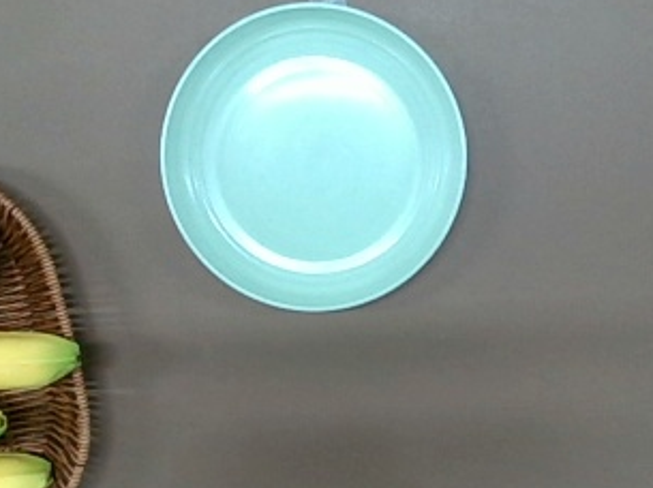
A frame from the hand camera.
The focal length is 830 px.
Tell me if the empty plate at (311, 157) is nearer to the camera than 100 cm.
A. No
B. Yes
B.
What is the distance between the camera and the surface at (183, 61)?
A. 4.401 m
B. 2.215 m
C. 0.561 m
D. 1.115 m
C.
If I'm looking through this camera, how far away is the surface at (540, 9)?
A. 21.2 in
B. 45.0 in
A.
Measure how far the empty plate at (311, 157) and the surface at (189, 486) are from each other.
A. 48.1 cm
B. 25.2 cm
B.
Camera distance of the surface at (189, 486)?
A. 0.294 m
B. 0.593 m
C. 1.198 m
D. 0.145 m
B.
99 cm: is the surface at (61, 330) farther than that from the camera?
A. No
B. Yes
A.
